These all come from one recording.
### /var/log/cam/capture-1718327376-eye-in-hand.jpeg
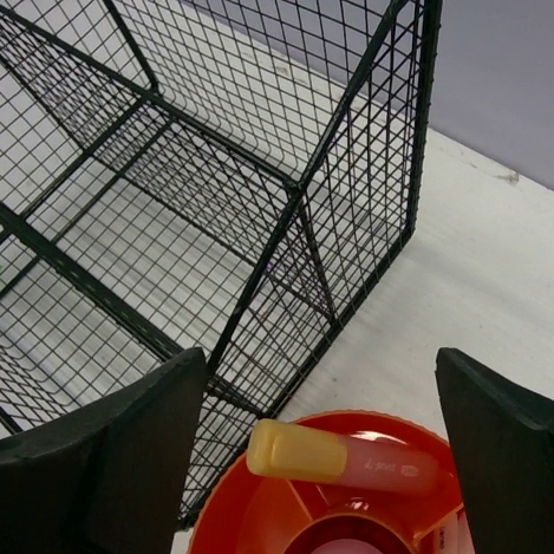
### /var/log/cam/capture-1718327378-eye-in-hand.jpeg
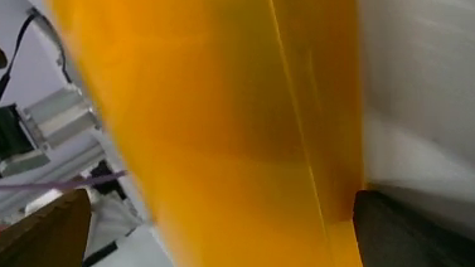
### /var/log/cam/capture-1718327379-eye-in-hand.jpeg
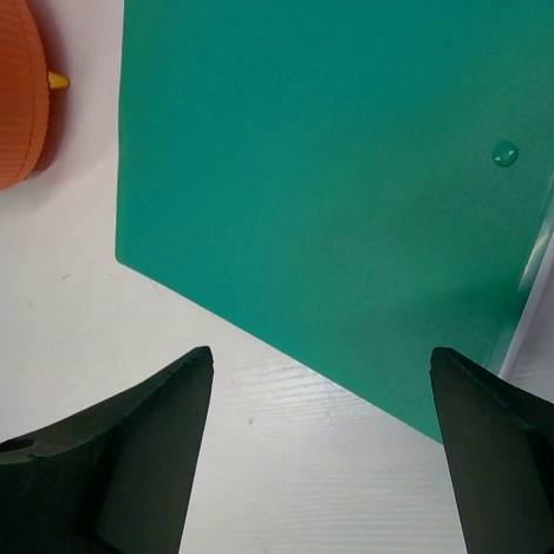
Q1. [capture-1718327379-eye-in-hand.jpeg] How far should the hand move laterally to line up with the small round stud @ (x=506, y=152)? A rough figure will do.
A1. Around 6 cm right.

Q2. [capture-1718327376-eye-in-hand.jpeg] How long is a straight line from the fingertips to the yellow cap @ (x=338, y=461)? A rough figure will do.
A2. Something like 8 cm.

